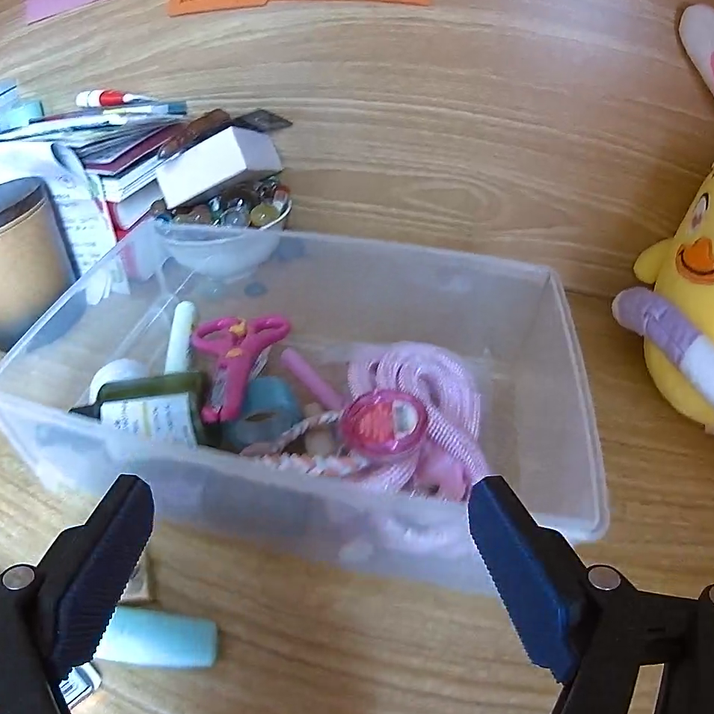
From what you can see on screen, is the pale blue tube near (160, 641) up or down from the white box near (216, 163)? down
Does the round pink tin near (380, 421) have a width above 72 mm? No.
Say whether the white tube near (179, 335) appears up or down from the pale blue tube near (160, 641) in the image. up
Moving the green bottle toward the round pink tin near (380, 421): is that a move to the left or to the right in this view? right
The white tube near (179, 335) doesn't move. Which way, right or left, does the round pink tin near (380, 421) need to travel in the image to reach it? left
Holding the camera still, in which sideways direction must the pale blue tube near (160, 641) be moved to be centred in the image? right
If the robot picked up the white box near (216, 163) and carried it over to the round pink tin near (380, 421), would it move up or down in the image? down
